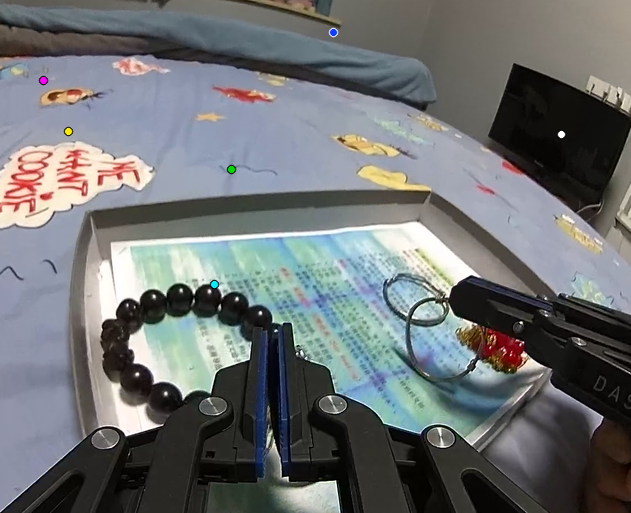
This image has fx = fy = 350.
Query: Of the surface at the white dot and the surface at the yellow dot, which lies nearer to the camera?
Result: the surface at the yellow dot
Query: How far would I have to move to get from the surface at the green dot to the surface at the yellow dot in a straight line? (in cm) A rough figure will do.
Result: 20 centimeters
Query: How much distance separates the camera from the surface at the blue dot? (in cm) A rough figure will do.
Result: 197 centimeters
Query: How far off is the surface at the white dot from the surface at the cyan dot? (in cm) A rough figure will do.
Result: 164 centimeters
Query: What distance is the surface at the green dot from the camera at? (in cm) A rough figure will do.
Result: 32 centimeters
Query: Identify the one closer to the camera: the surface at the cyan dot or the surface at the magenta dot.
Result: the surface at the cyan dot
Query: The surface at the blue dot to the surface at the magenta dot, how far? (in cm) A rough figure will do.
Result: 203 centimeters
